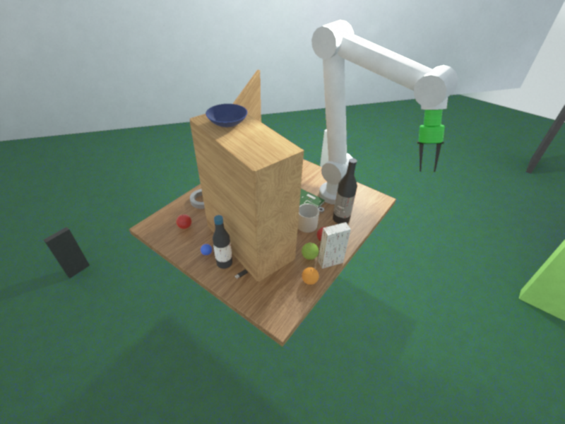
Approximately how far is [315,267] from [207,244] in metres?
0.420

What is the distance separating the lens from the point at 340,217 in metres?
1.411

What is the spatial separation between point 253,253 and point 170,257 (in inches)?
14.47

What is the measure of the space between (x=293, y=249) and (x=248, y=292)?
22.5cm

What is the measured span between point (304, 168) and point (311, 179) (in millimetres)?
101

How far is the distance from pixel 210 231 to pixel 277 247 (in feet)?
1.191

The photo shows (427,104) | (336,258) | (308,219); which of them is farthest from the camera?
(308,219)

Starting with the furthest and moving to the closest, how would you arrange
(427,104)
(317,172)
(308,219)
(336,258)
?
(317,172)
(308,219)
(336,258)
(427,104)

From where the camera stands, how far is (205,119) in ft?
3.566

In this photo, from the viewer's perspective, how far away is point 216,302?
2178 mm

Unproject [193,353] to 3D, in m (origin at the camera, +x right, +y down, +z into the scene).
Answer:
(-0.508, 0.812, 1.924)

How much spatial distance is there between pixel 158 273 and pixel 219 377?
85.7cm

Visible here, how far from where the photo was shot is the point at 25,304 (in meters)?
2.124

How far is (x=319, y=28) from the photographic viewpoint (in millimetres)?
1136

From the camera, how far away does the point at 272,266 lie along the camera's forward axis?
47.60 inches

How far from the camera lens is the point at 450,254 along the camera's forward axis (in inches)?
99.77

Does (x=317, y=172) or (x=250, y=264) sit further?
(x=317, y=172)

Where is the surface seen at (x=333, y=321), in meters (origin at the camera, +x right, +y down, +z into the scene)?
(0.320, 0.686, 2.097)

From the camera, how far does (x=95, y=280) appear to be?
89.47 inches

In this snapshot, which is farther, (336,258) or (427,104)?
(336,258)

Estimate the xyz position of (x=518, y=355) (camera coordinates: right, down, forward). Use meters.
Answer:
(1.385, 0.843, 1.968)

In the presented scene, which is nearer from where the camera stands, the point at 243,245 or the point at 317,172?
the point at 243,245

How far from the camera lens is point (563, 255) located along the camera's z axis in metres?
1.934
